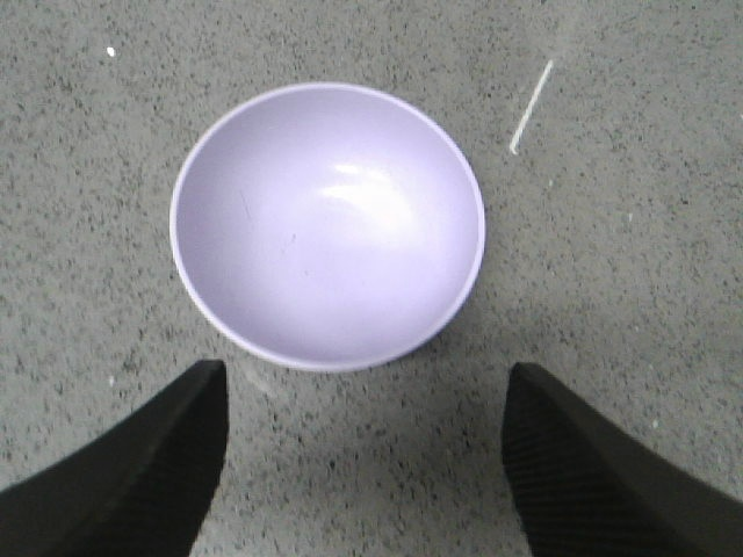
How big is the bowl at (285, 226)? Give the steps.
Physical span ≈ 13.2 cm
Opposite edges: (170, 226), (484, 226)
Span in the image = 484 - 170 = 314 px
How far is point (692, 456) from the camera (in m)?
0.279
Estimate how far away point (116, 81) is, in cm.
33.3
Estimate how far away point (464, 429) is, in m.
0.274
